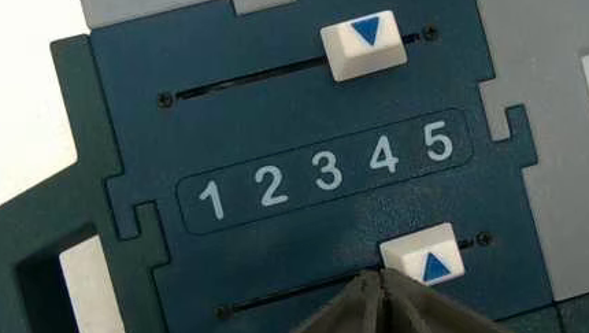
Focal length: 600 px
Question: What depth does the camera see the bottom slider at (425, 254) at, in centimeters? No need to be exact.
Answer: approximately 15 cm

Question: Check whether the distance from the camera to the grey panel at (558, 23) is below 10 cm. Reply YES or NO.
Answer: NO

Question: How far is the grey panel at (558, 23) from the bottom slider at (425, 254), in centimeters? No need to be exact.
Answer: approximately 7 cm

Question: What's the depth of the spot at pixel (281, 19) in this frame, in centimeters? No need to be exact.
Answer: approximately 16 cm

Question: how far between the spot at pixel (328, 217) and the spot at pixel (539, 247)
In centimeters, please. No need to be exact.
Answer: approximately 6 cm

Question: How far does the camera sit from the spot at pixel (471, 328), in centimeters? No need to be exact.
Answer: approximately 10 cm

Question: Work out how far the spot at pixel (539, 247) is from the camera's viewpoint. In centimeters, please. No need to be exact.
Answer: approximately 15 cm

Question: Where along the depth axis is the spot at pixel (470, 117), counting from the camera, in centimeters? No need to be exact.
Answer: approximately 15 cm

